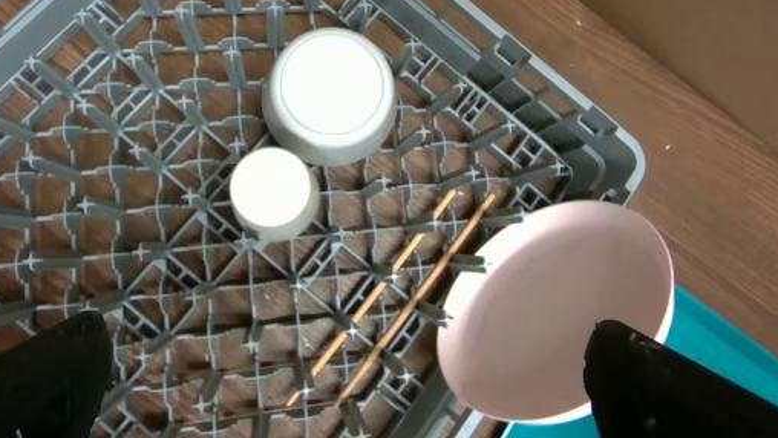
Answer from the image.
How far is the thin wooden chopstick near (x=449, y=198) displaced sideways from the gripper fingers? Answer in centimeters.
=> right: 9.4
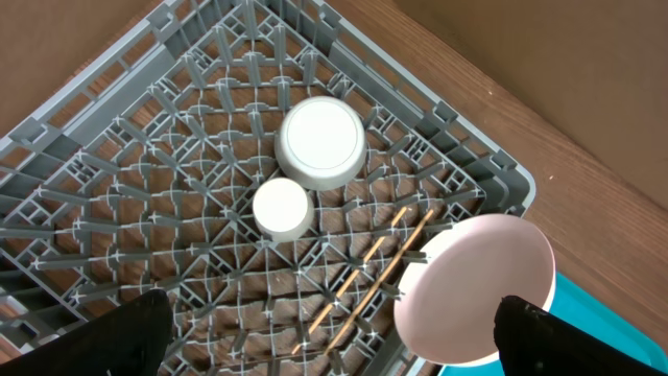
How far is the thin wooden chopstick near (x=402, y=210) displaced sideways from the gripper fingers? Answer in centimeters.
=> right: 9.4
